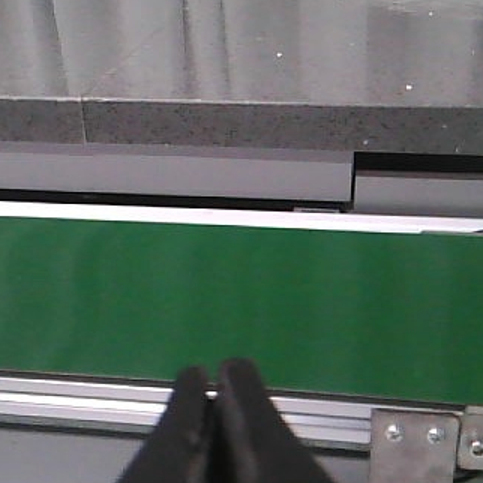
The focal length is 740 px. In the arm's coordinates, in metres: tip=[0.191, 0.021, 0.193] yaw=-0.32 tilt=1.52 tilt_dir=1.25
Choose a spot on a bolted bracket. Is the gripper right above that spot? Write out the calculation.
Bolted bracket: at (411, 441)
Spot straight below the gripper: below the picture
Error right in the picture ≈ 0.076 m
Error up in the picture ≈ 0.144 m
Picture right, in the arm's axes = (cos(yaw), sin(yaw)) = (cos(-0.32), sin(-0.32)) = (0.949, -0.315)
Picture up, in the arm's axes = (-sin(yaw), cos(yaw)) = (0.315, 0.949)
Move = error right × picture right + error up × picture up = 0.076 × (0.949, -0.315) + 0.144 × (0.315, 0.949) = (0.117, 0.113) m
Target = tip + move = (0.191, 0.021) + (0.117, 0.113) = (0.308, 0.134) m
Distance to move = √(0.117² + 0.113²) = 0.163 m
Lined up (within 0.02 m)? 0.163 ≥ 0.02, so no
